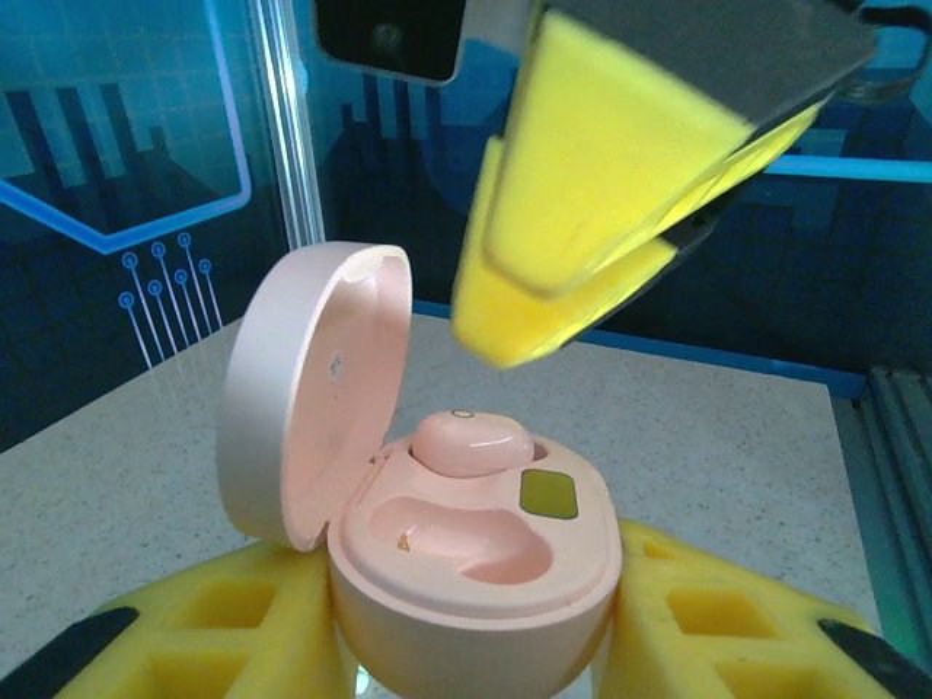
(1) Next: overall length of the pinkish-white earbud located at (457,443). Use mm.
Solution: 20 millimeters
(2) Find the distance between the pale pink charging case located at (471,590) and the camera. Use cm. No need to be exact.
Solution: 6 centimeters
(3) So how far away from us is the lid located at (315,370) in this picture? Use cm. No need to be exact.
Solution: 7 centimeters
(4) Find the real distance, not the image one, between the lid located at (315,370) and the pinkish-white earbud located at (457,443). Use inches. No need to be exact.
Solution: 1 inch
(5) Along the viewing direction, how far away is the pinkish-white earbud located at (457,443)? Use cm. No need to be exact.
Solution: 9 centimeters
